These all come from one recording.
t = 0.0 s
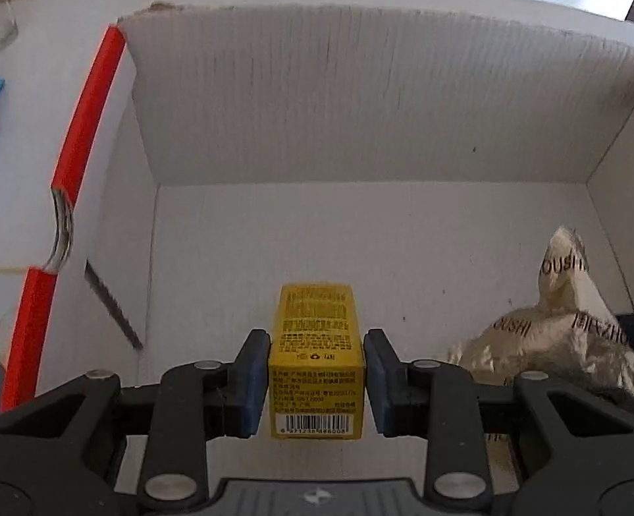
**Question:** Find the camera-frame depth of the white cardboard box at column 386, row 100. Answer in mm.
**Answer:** 232

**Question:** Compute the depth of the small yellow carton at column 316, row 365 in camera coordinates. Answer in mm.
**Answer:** 130

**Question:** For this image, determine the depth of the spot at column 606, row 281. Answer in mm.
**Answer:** 256

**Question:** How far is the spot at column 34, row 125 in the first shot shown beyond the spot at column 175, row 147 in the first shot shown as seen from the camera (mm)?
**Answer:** 46

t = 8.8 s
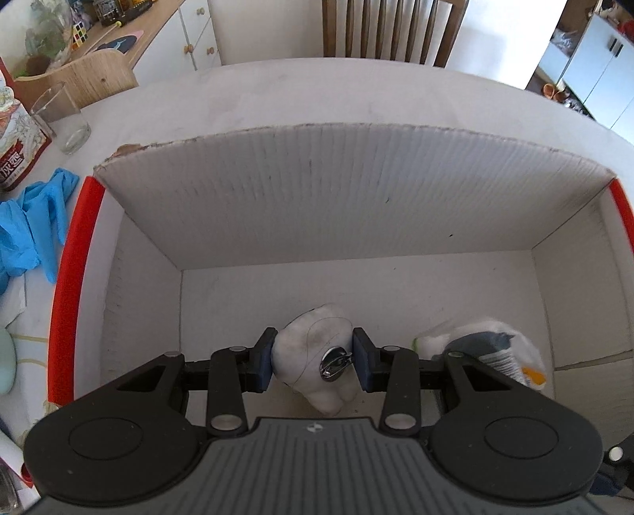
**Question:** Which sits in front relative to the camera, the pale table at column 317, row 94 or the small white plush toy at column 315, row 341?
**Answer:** small white plush toy

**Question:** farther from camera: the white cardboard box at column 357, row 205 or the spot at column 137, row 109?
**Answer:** spot at column 137, row 109

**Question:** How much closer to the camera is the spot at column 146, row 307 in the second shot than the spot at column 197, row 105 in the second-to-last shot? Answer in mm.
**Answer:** 87

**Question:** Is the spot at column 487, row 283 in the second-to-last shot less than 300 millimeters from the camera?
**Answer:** yes

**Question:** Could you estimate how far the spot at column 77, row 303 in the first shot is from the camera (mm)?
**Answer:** 141

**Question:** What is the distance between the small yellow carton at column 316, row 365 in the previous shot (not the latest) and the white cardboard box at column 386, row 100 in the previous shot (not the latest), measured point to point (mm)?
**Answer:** 151

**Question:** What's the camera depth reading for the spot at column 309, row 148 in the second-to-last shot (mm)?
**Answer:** 255

